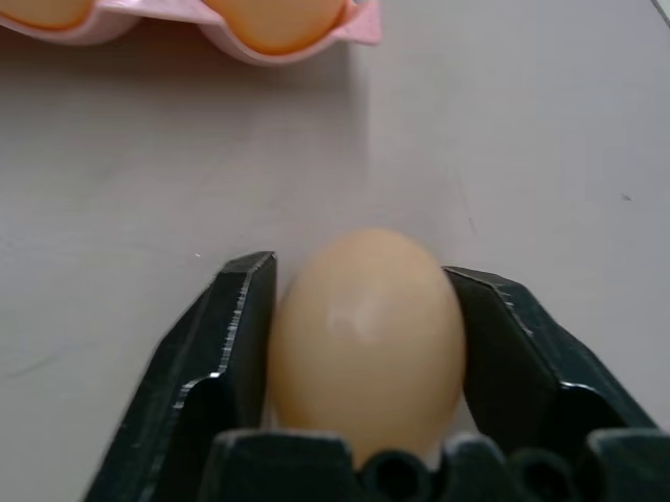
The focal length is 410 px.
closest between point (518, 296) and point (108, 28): point (518, 296)
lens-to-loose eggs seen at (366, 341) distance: 7cm
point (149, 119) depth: 11cm
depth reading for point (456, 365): 8cm
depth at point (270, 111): 12cm
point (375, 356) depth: 7cm
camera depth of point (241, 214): 10cm
